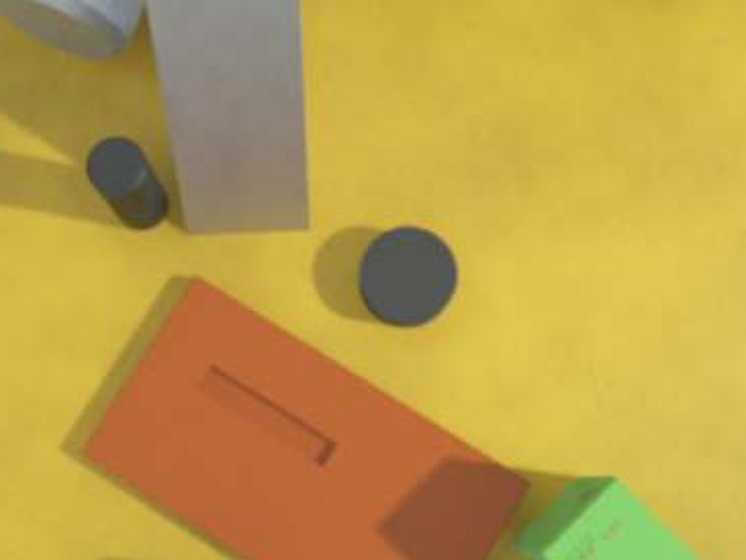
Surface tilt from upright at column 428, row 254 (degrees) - 90 degrees
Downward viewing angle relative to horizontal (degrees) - 79 degrees
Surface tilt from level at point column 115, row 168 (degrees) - 0 degrees
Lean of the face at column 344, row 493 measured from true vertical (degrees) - 90 degrees
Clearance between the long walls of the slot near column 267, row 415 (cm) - 1 cm
